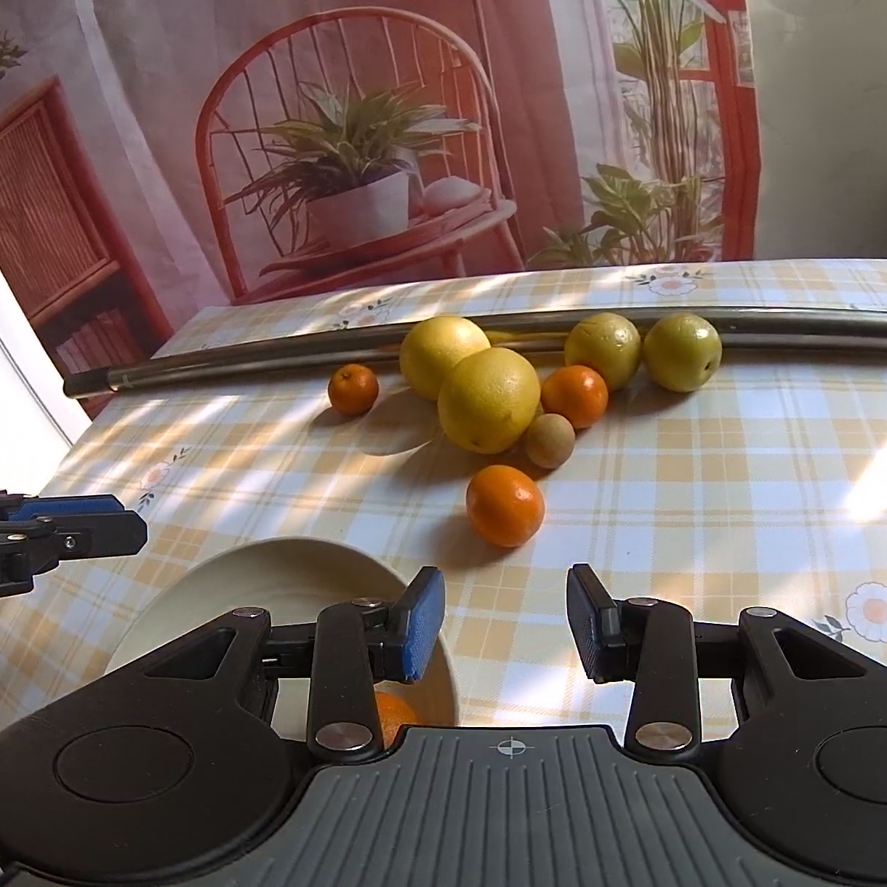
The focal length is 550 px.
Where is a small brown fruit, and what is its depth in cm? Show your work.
Position in the image: (550, 440)
Edge pixels: (524, 459), (570, 425)
Size in the image = sqrt((570 - 524)^2 + (459 - 425)^2) = 57 px
Real size: about 3.0 cm
Depth = focal length * real size / size in the image = 550 * 3.0 / 57 = 28.9 cm
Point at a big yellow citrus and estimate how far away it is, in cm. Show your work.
Position in the image: (488, 400)
Edge pixels: (456, 444), (521, 355)
Size in the image = sqrt((521 - 456)^2 + (444 - 355)^2) = 110 px
Real size: about 5.9 cm
Depth = focal length * real size / size in the image = 550 * 5.9 / 110 = 29.5 cm
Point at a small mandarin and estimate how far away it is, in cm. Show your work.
Position in the image: (354, 390)
Edge pixels: (353, 363), (353, 418)
Size in the image = 418 - 363 = 55 px
Real size: about 3.7 cm
Depth = focal length * real size / size in the image = 550 * 3.7 / 55 = 37.0 cm
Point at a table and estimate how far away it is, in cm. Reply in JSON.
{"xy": [785, 451], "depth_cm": 26.2}
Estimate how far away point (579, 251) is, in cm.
83.1
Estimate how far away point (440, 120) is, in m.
0.622
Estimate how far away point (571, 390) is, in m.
0.290
